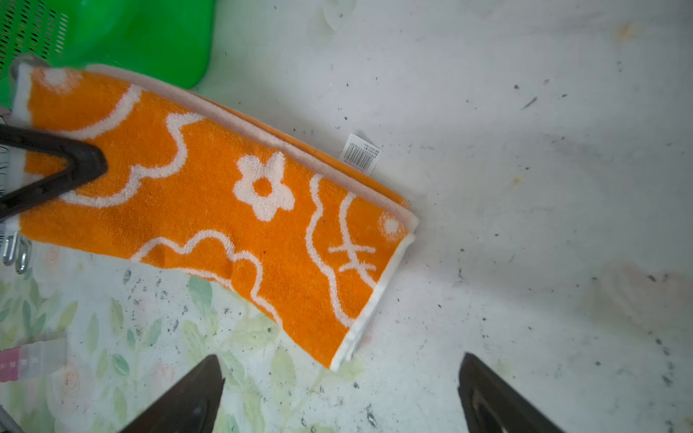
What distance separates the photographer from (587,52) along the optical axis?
0.155 meters

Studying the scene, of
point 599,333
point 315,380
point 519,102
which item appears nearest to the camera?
point 599,333

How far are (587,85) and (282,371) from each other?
291 millimetres

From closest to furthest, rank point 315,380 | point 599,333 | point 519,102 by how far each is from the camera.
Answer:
point 599,333
point 519,102
point 315,380

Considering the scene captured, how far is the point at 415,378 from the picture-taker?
170 mm

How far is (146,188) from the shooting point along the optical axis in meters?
0.160

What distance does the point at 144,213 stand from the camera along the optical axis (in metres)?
0.163

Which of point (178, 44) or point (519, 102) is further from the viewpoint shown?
point (178, 44)

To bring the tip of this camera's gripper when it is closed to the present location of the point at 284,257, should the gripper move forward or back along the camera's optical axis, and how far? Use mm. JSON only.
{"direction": "forward", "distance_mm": 87}

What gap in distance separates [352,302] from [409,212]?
0.242ft

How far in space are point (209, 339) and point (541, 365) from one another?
0.883 ft

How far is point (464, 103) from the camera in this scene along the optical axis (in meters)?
0.178

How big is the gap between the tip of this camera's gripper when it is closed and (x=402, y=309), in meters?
0.096

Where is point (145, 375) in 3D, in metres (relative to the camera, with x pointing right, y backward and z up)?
(-0.214, -0.266, -0.151)

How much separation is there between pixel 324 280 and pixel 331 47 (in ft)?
0.648

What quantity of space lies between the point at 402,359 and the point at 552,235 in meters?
0.124

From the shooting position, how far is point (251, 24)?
263 millimetres

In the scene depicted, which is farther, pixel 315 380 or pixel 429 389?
pixel 315 380

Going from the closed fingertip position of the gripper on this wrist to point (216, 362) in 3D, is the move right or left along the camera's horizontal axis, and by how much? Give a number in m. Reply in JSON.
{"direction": "left", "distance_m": 0.045}

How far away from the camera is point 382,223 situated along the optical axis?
166 mm

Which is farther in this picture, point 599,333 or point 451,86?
point 451,86

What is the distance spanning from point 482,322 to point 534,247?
0.182 ft

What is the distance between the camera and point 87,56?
196 mm

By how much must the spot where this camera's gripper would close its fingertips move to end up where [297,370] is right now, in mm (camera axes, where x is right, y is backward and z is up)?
(-35, -108, -60)

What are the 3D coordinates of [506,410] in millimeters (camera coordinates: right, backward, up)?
(45, -66, -46)

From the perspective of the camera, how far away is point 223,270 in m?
0.188

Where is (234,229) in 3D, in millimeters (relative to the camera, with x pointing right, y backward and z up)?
(-78, -179, 0)
